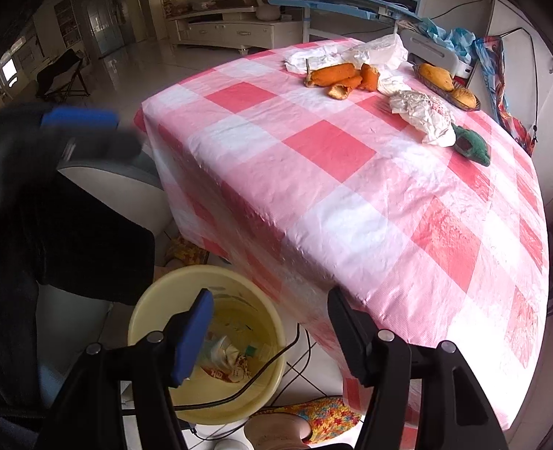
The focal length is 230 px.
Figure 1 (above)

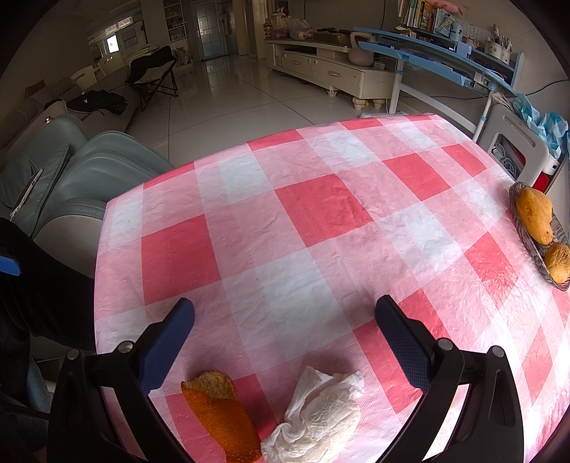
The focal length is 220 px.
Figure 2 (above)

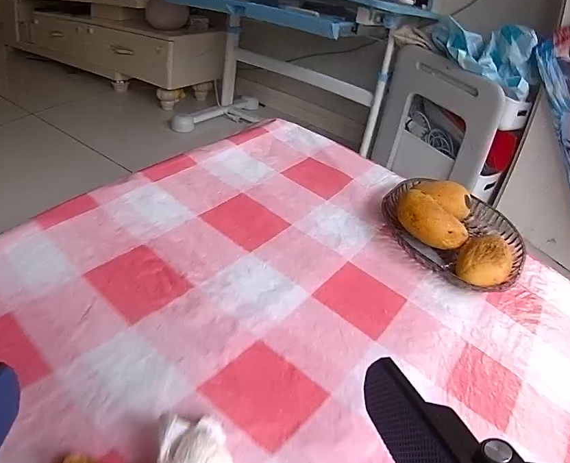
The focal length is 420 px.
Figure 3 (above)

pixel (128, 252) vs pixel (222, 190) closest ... Pixel (128, 252).
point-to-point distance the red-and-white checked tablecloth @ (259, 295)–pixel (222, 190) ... 12.6 centimetres.
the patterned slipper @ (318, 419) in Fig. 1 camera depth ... 30.9 centimetres.
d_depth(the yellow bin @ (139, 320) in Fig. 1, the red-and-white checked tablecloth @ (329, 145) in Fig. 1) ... 9.5 centimetres.
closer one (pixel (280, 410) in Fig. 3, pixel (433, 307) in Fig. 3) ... Pixel (280, 410) in Fig. 3.
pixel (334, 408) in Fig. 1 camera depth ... 34.0 centimetres.
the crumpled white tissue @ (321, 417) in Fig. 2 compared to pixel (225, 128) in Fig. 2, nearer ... The crumpled white tissue @ (321, 417) in Fig. 2.
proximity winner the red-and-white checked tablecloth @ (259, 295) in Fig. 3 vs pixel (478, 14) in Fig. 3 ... The red-and-white checked tablecloth @ (259, 295) in Fig. 3.
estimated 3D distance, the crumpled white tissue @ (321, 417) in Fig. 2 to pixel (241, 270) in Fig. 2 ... 9.2 centimetres.
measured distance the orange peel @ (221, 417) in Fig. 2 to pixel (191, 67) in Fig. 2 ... 499.3 centimetres.
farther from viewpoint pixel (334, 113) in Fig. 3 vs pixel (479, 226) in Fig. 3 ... Pixel (334, 113) in Fig. 3.
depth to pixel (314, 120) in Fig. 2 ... 114.3 centimetres.
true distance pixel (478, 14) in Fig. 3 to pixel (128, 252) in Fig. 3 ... 133.5 centimetres.
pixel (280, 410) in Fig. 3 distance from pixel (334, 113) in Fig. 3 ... 146.5 centimetres.
